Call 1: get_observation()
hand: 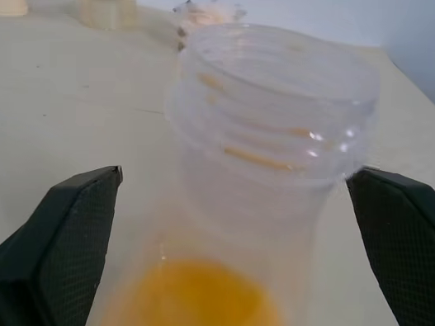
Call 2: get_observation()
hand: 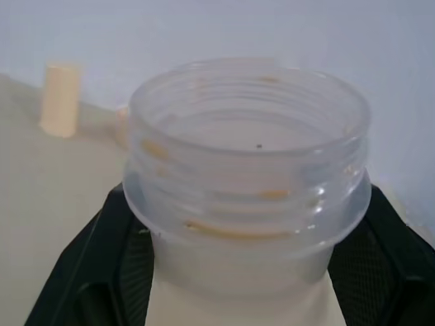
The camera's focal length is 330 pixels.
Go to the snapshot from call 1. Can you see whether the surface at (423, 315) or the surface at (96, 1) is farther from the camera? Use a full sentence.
Between the surface at (423, 315) and the surface at (96, 1), the one lying at greater depth is the surface at (96, 1).
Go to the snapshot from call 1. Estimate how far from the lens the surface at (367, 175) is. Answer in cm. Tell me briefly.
The depth of the surface at (367, 175) is 9.1 centimeters.
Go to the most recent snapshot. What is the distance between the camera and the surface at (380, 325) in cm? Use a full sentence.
Relative to the camera, the surface at (380, 325) sits at a depth of 6.5 centimeters.
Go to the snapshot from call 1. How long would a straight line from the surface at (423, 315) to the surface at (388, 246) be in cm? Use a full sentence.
Measured in 3D, the distance from the surface at (423, 315) to the surface at (388, 246) is 1.6 centimeters.
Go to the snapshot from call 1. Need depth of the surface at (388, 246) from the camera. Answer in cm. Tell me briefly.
The surface at (388, 246) sits 7.9 centimeters from the camera.
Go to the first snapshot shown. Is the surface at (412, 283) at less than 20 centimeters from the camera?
Yes
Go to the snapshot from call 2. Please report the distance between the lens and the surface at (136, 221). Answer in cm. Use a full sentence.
In camera coordinates, the surface at (136, 221) has a depth of 6.7 centimeters.
